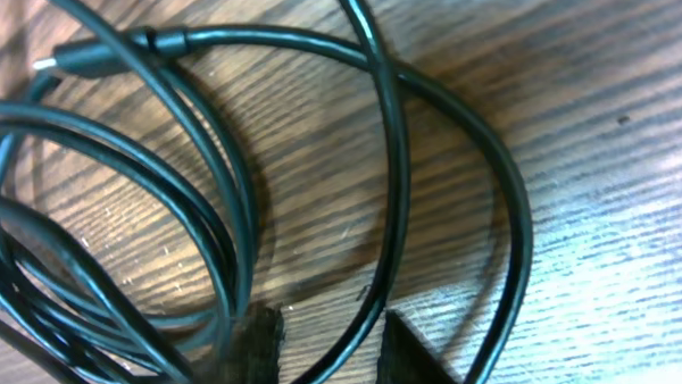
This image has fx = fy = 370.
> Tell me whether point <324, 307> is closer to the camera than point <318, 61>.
no
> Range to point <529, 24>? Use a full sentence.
The picture puts point <529, 24> at a depth of 7 cm.
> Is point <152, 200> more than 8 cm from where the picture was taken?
yes
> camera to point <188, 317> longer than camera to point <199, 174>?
yes
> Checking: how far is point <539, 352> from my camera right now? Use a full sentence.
The distance from the camera to point <539, 352> is 10 cm.
